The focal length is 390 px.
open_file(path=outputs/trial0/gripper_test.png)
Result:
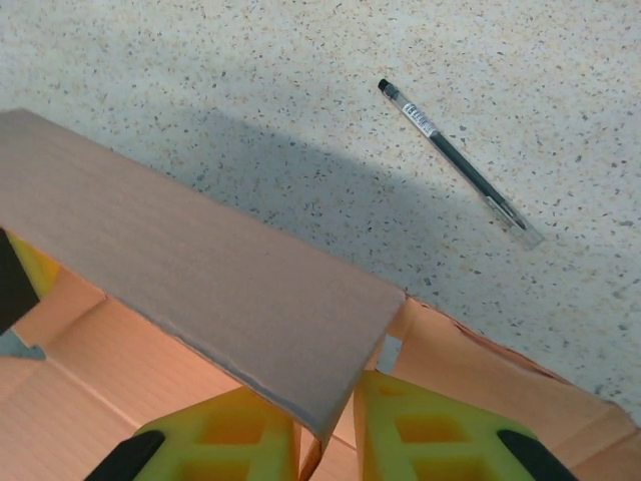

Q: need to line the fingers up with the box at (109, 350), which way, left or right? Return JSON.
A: {"value": "left"}
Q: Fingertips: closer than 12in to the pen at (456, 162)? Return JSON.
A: {"value": true}
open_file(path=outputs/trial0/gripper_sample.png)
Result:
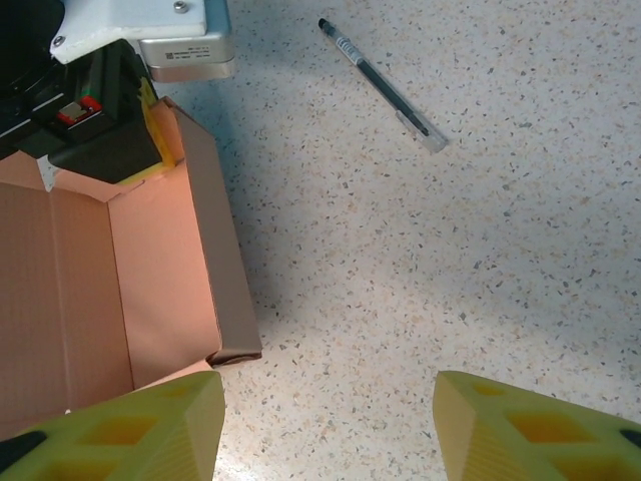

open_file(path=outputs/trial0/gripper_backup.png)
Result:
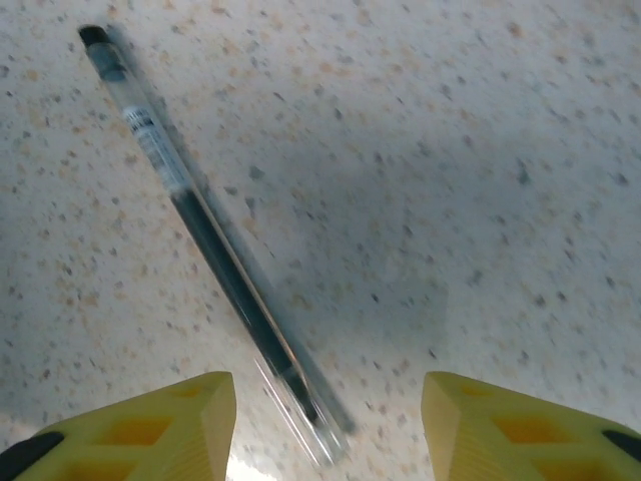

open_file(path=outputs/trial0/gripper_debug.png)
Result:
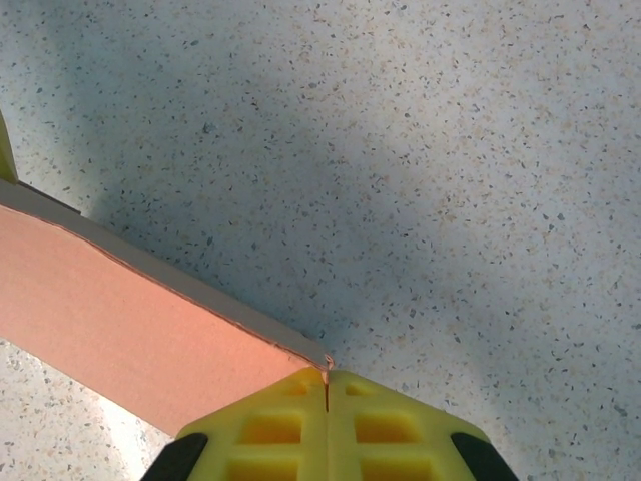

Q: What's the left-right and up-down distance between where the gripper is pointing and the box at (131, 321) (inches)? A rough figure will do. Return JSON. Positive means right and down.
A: {"right_in": -2, "down_in": 0}
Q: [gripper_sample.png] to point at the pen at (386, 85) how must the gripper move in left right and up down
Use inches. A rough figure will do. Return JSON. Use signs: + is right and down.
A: {"right_in": 2, "down_in": -2}
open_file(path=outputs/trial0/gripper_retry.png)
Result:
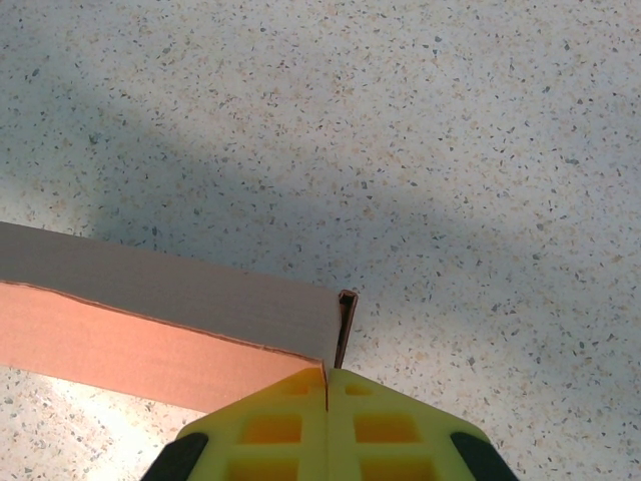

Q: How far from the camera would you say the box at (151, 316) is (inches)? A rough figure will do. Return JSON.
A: {"value_in": 4}
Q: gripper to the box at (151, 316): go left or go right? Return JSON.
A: {"value": "left"}
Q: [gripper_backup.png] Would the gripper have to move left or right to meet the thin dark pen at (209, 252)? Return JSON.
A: {"value": "left"}
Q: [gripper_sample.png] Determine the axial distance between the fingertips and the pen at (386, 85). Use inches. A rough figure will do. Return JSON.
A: {"value_in": 9}
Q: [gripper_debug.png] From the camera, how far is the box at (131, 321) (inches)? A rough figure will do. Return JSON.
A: {"value_in": 5}
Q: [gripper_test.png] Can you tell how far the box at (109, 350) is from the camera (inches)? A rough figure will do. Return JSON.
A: {"value_in": 7}
